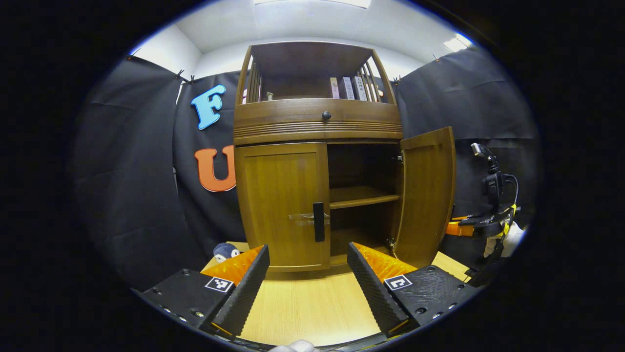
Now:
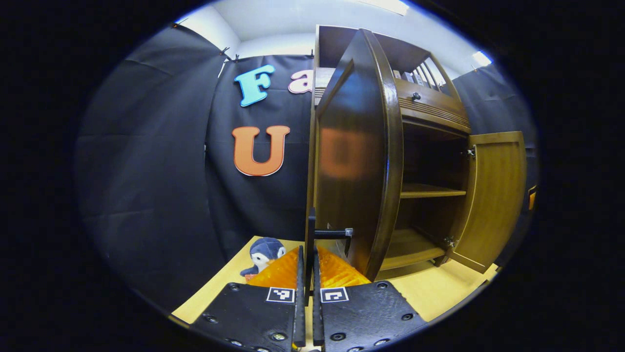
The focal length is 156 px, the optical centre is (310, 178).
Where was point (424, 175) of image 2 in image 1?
[367, 178]
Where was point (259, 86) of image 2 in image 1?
[212, 108]
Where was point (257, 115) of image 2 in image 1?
[213, 136]
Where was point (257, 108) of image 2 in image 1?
[212, 129]
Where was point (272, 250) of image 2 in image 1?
[227, 252]
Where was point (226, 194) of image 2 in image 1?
[198, 208]
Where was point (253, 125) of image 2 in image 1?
[210, 147]
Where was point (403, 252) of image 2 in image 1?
[346, 250]
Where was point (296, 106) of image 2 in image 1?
hidden
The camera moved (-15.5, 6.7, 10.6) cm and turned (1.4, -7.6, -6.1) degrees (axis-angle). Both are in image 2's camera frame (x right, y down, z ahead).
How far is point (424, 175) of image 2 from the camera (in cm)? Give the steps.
Match in image 1: (367, 178)
Lens distortion: too large to triangulate
Depth ~ 60.4 cm
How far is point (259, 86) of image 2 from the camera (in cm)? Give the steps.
Match in image 1: (212, 108)
Lens distortion: too large to triangulate
Depth ~ 71.6 cm
